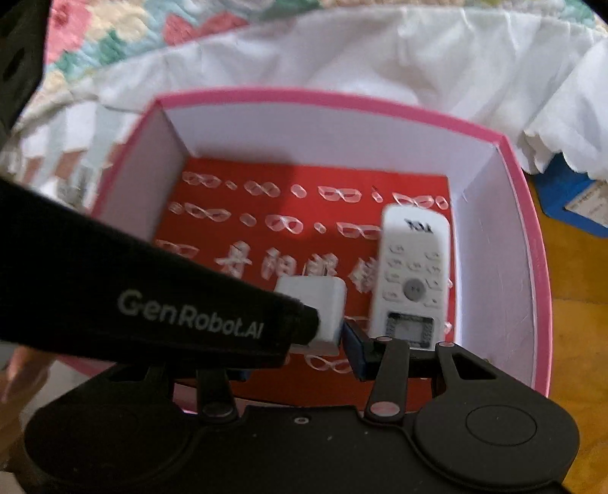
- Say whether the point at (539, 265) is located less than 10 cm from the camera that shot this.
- no
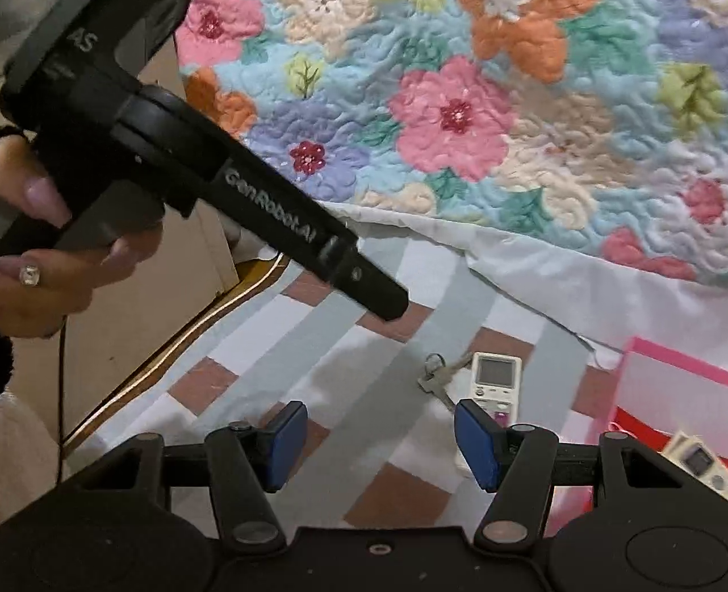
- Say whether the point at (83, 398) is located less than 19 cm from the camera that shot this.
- no
